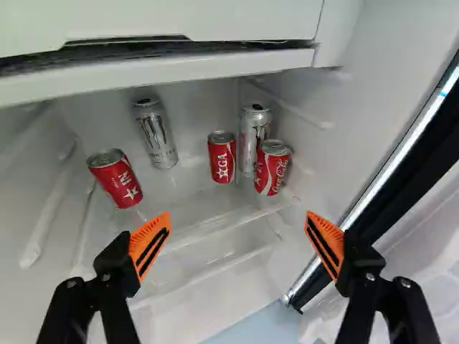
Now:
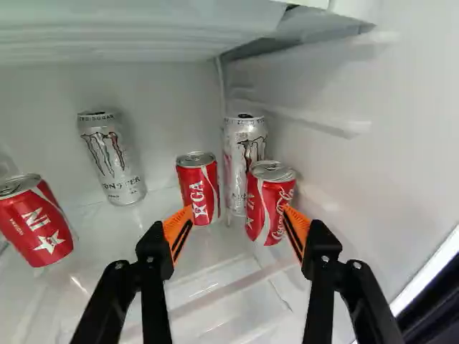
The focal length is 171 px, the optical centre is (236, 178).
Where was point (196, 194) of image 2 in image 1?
[222, 162]
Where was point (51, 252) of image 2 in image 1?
[132, 199]
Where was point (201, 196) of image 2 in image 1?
[225, 163]
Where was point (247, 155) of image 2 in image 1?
[258, 136]
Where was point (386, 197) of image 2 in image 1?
[337, 166]
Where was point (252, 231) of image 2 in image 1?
[259, 187]
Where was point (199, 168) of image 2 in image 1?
[225, 144]
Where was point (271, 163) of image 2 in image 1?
[274, 141]
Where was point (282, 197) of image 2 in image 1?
[280, 165]
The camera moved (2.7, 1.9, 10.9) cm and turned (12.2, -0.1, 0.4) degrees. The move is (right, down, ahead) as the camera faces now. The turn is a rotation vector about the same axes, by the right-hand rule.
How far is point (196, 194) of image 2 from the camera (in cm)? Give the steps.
Match in image 1: (222, 162)
Lens distortion: small
With the camera's turn undone = (222, 162) rotated by (-12.2, 0.1, -0.4) degrees = (222, 199)
Shift in x = 222 - 196 = 26 px
Pixels from centre = 222 - 236 = -14 px
Depth = (focal length · move right - pixels from centre · move ahead) / shift = (171 · 2.7 - (-14) · 10.9) / 26 = (461.7 - (-152.6)) / 26 = 614.3 / 26 = 23.6 cm
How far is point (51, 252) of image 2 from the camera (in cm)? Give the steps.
Match in image 1: (132, 199)
Lens distortion: too large to triangulate
Depth by eye ≈ 19.6 cm
